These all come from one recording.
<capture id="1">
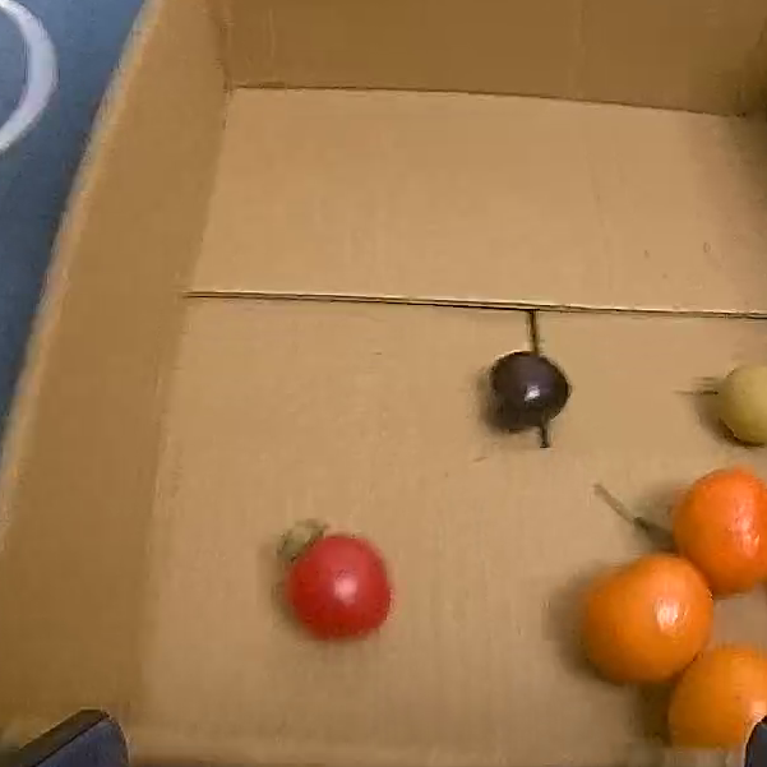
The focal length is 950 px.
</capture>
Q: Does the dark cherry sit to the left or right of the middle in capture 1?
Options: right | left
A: right
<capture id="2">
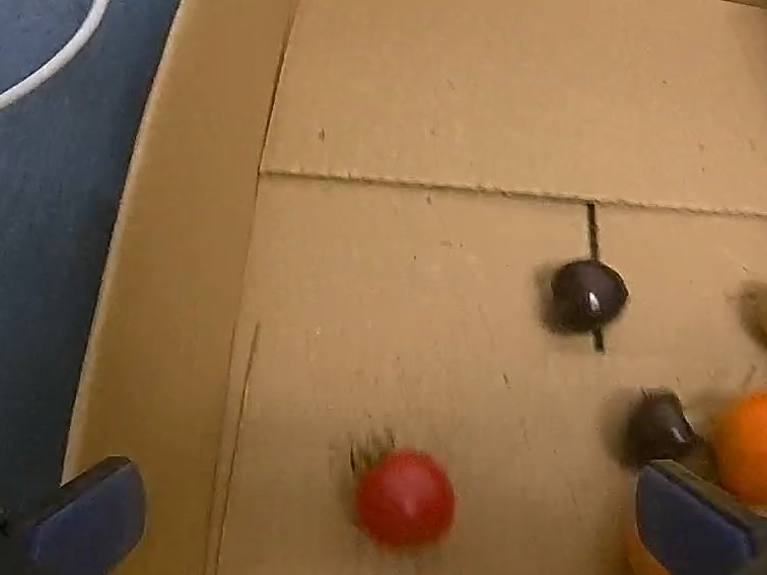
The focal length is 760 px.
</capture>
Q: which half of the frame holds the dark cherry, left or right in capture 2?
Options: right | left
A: right
